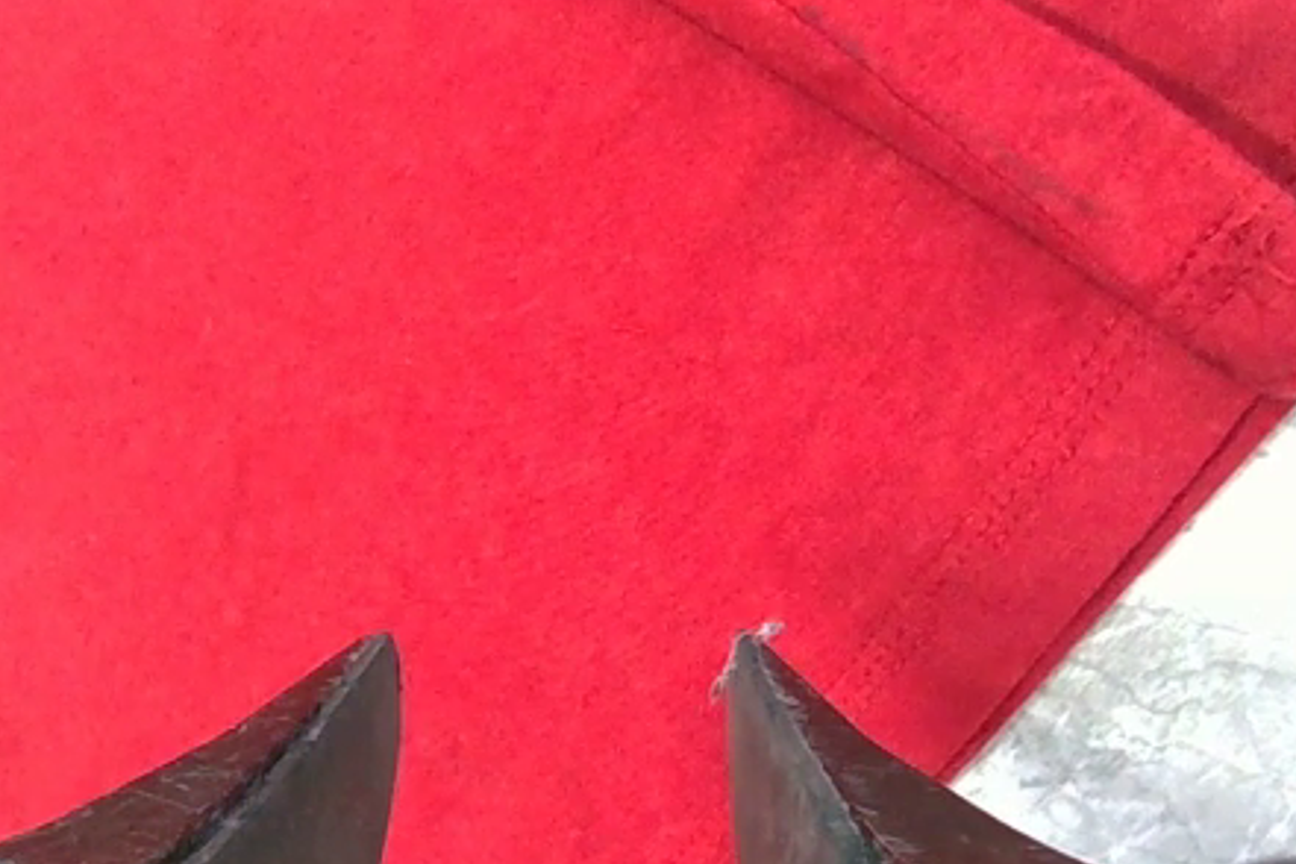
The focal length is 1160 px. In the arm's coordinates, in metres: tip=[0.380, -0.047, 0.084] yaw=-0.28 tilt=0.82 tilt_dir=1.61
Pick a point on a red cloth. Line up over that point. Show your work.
Red cloth: at (559, 251)
Where the gripper would land: (697, 581)
Offset right in the image ≈ -0.027 m
Offset up in the image ≈ 0.061 m
Image right, in the arm's axes = (cos(yaw), sin(yaw)) = (cos(-0.28), sin(-0.28)) = (0.961, -0.276)
Image up, in the arm's axes = (-sin(yaw), cos(yaw)) = (0.276, 0.961)
Move = offset right × image right + offset up × image up = -0.027 × (0.961, -0.276) + 0.061 × (0.276, 0.961) = (-0.009, 0.066) m
New position = tip + move = (0.380, -0.047) + (-0.009, 0.066) = (0.371, 0.019) m
Length of the move = √((-0.009)² + 0.066²) = 0.067 m
Lined up to begin with (within 0.02 m)? 0.067 ≥ 0.02, so no
